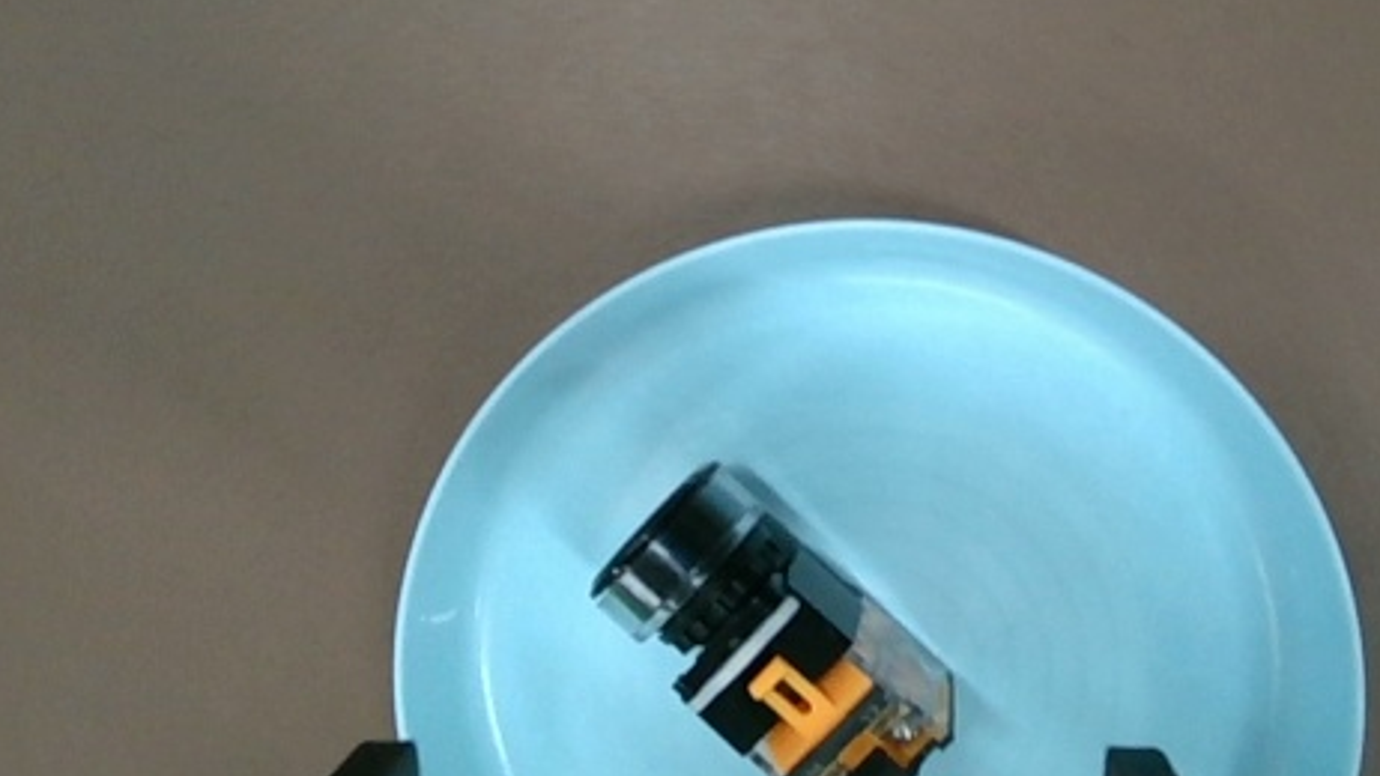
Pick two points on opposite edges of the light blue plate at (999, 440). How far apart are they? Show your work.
Actual size ≈ 18.6 cm
Edges: (398, 647), (1357, 647)
Size in pixels = 1357 − 398 = 959 px
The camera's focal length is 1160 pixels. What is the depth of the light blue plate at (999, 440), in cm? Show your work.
Distance from the camera = focal length × actual size ÷ size in pixels = 1160 × 18.6 ÷ 959 = 22.5 cm
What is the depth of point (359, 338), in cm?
24.3
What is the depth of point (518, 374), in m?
0.23
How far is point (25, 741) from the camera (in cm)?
25.8
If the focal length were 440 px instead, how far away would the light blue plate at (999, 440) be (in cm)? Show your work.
Distance from the camera = focal length × actual size ÷ size in pixels = 440 × 18.6 ÷ 959 = 8.5 cm
